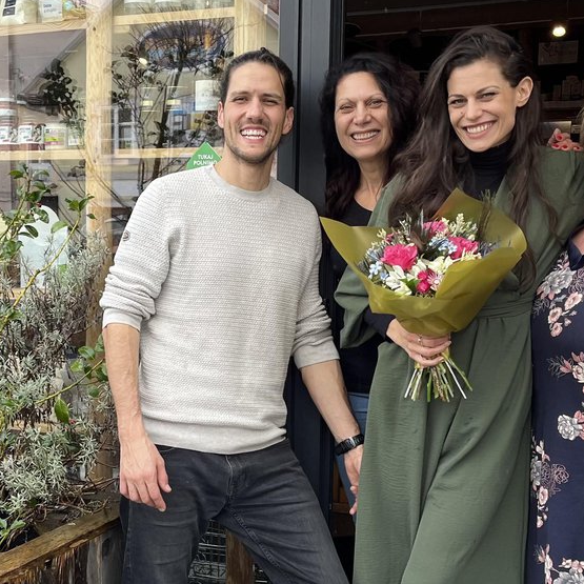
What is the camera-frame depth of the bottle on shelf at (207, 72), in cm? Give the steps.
Edge pixels: (209, 29), (204, 114)
Real span parallel to the image plane ≈ 28.0 cm
Apparent span = √((209 - 204)² + (114 - 29)²) = 85 px
Focal length ≈ 930 px
Depth = focal length × real span / apparent span = 930 × 28.0 / 85 = 306.4 cm
